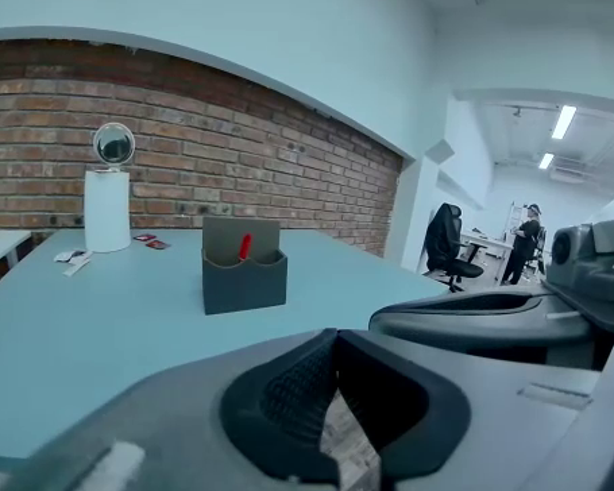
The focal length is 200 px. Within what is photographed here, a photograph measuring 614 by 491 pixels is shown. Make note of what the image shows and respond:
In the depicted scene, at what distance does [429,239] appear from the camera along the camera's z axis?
6.721 feet

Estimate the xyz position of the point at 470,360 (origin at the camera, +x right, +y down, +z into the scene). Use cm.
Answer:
(6.5, 4.9, 6.2)

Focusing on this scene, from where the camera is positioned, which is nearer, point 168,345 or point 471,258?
point 168,345

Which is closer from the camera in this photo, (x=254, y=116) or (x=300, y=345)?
(x=300, y=345)

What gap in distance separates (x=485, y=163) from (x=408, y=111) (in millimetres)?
3541

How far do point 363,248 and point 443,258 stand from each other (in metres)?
1.158

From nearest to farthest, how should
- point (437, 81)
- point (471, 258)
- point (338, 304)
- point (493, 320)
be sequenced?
point (493, 320)
point (338, 304)
point (437, 81)
point (471, 258)

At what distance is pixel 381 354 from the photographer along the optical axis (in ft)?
0.247

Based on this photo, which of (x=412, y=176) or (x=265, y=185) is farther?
(x=412, y=176)

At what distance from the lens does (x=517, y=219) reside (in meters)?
3.353

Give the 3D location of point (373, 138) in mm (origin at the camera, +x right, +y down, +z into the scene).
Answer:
(407, -681, 1138)

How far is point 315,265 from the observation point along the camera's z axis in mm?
637

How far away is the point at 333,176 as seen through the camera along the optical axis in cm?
113.4

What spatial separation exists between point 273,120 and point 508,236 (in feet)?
13.742

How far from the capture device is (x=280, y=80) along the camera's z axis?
2.179 feet

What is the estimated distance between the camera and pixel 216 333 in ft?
0.969

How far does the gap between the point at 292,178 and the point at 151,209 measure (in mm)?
630

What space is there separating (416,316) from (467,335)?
2.6cm

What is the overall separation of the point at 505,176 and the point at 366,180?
5.097 m

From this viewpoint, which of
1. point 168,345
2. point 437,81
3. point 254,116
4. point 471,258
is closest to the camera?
point 168,345

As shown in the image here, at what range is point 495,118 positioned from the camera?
2295 mm

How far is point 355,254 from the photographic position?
818 mm

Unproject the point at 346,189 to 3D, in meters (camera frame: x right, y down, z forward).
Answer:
(0.241, -0.351, 1.221)
